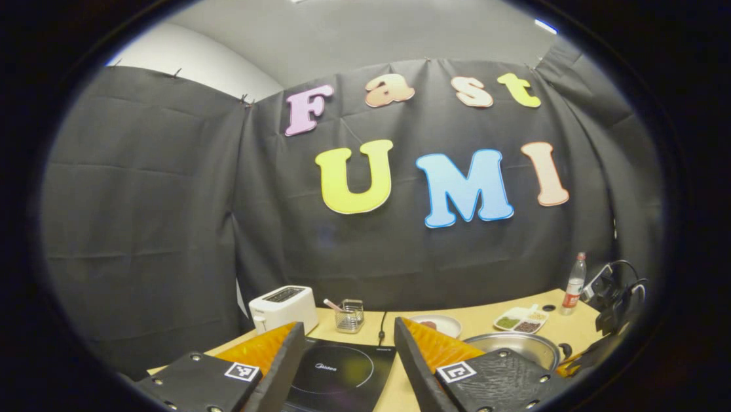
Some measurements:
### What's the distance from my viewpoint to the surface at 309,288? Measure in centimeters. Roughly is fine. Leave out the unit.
65

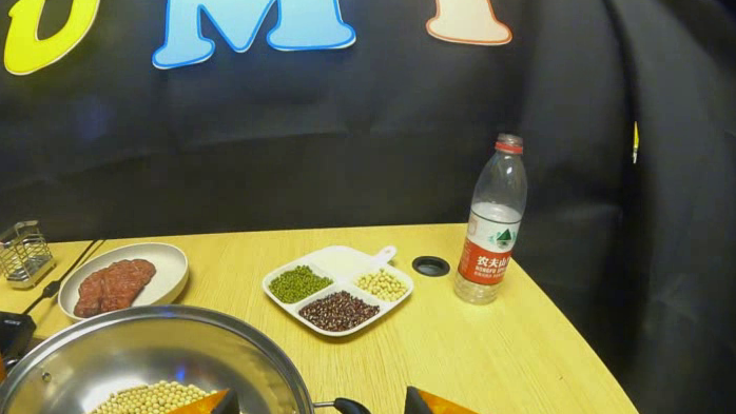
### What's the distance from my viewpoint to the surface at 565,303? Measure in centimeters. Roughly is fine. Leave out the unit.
69

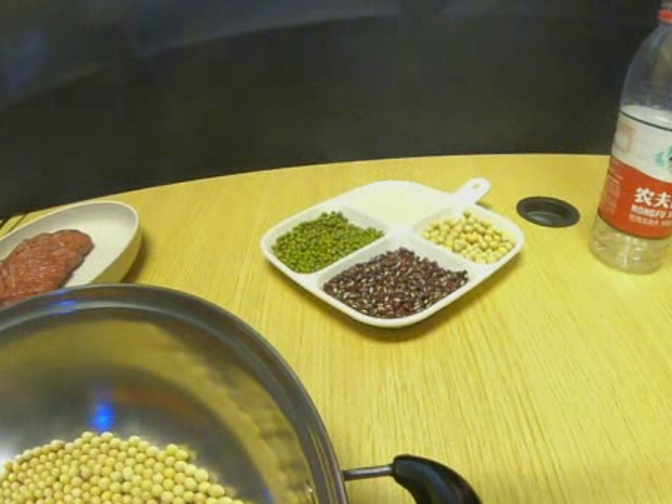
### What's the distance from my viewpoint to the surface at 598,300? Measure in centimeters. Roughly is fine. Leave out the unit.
27

